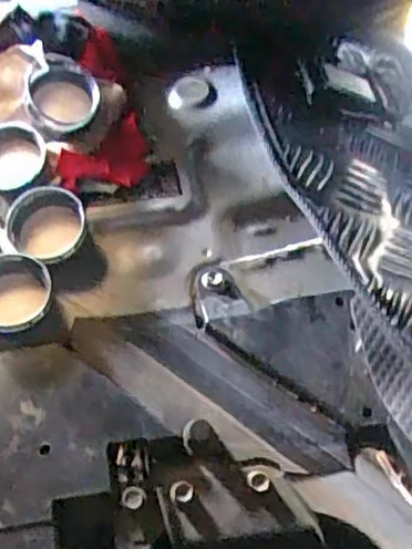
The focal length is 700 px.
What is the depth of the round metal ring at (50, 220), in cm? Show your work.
Edge pixels: (4, 224), (86, 224)
Actual size ≈ 5.3 cm
Size in the image = 86 − 4 = 82 px
Depth = focal length × actual size / size in the image = 700 × 5.3 / 82 = 45.2 cm
